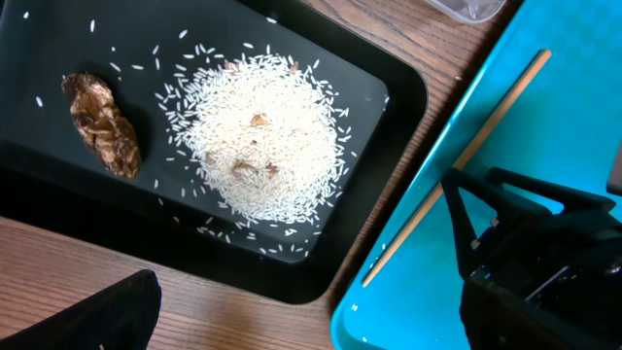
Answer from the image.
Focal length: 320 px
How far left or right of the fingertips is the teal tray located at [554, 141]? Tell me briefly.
8.2 inches to the right or so.

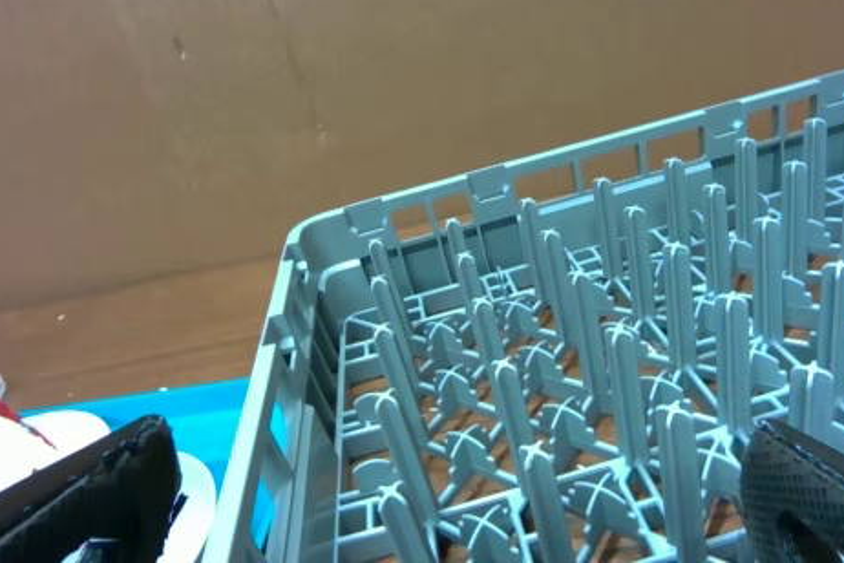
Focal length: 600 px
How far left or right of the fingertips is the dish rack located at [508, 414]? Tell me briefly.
0.9 inches to the right or so.

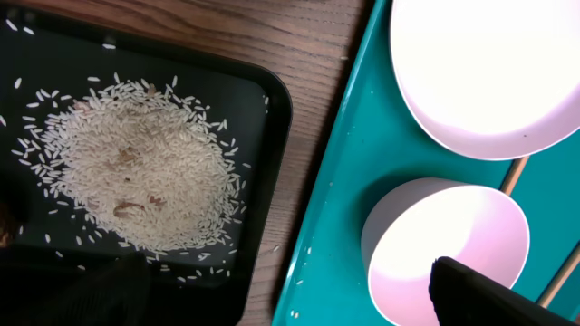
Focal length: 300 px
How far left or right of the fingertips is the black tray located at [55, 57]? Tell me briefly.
5.5 inches to the left or so.

